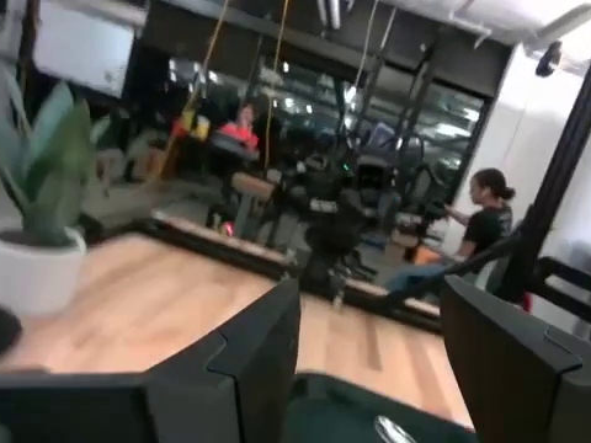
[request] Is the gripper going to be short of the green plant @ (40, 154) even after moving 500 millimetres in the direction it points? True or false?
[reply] false
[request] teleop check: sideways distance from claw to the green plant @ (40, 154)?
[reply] left by 296 millimetres
